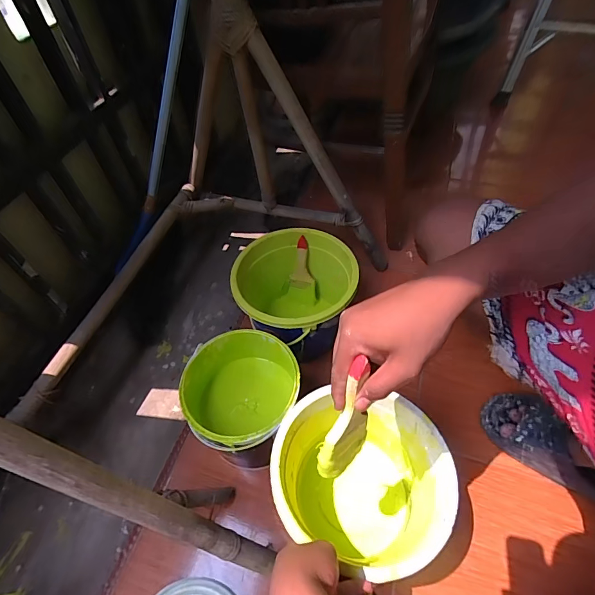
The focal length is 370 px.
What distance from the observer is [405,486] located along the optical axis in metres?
0.629

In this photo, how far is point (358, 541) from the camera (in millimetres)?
592

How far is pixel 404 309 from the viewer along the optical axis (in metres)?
0.320

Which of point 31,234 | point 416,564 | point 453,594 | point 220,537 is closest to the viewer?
point 416,564

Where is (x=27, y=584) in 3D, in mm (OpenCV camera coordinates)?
(-457, 486, 642)

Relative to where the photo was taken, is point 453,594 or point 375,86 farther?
point 375,86

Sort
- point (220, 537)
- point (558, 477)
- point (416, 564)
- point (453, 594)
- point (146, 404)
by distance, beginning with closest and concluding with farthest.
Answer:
point (416, 564), point (220, 537), point (453, 594), point (558, 477), point (146, 404)

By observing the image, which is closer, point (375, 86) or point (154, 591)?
point (154, 591)

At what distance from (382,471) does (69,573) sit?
56.7 cm

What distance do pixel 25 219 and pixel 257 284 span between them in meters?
0.464

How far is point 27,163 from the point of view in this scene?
677mm

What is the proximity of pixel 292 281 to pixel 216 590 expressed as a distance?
55.5cm

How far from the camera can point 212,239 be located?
43.53 inches

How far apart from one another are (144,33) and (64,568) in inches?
51.30

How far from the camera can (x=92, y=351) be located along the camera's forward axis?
2.894 ft

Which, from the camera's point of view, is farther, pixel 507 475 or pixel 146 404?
pixel 146 404

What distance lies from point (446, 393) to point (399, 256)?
14.45 inches

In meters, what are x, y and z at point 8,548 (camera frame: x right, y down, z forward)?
(-0.514, 0.446, 0.672)

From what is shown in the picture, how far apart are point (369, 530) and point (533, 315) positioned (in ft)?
1.359

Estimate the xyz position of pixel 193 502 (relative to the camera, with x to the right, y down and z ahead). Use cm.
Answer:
(-15.9, 31.3, 57.9)

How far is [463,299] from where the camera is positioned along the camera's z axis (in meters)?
0.312

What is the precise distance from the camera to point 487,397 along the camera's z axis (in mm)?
734

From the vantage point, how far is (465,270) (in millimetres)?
328
